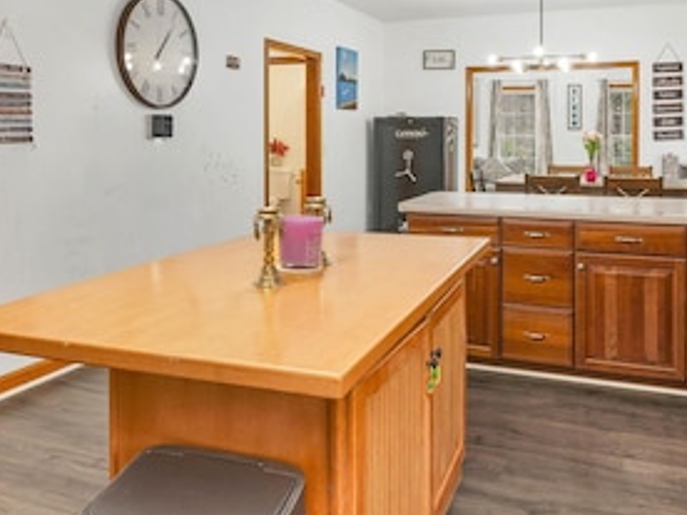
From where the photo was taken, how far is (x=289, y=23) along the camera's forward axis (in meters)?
5.58

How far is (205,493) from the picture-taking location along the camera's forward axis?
4.36ft

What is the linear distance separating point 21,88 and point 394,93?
5.07 metres

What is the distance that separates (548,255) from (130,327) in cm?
259

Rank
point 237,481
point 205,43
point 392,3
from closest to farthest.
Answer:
point 237,481 → point 205,43 → point 392,3

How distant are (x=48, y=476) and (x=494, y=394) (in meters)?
1.98

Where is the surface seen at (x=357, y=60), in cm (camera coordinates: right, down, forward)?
(15, -209, 697)

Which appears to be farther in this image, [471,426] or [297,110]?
[297,110]

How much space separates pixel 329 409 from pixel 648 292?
8.26 ft

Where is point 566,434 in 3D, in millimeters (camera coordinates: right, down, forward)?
(947, 726, 2997)

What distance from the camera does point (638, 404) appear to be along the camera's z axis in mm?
3313

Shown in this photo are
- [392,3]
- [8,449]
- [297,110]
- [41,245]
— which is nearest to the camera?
[8,449]

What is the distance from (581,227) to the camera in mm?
3404

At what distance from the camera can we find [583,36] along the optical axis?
6.85 m

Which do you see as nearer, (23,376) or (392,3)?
(23,376)

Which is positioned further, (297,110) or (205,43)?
(297,110)

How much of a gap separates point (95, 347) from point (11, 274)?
2.44 m

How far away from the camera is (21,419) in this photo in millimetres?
3223

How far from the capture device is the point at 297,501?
133 centimetres

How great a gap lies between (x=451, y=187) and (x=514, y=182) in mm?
1418

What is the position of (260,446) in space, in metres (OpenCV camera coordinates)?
(-0.16, 0.37, 1.43)

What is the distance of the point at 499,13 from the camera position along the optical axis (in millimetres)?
7067

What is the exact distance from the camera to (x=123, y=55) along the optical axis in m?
3.80
